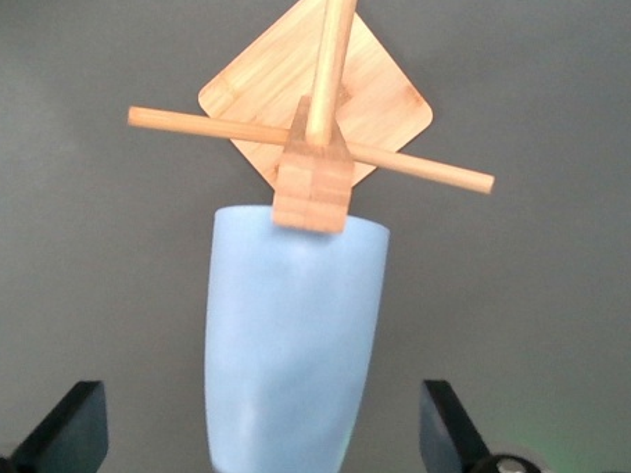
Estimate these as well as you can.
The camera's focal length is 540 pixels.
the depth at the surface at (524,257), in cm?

That's 54.8 cm.

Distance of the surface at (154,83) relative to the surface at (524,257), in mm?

It comes to 400 mm.

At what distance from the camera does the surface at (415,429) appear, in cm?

Roughly 60.8 cm from the viewpoint.

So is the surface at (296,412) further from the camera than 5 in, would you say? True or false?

True

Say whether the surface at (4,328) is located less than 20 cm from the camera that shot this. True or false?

False

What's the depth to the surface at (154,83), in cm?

About 49.2 cm.

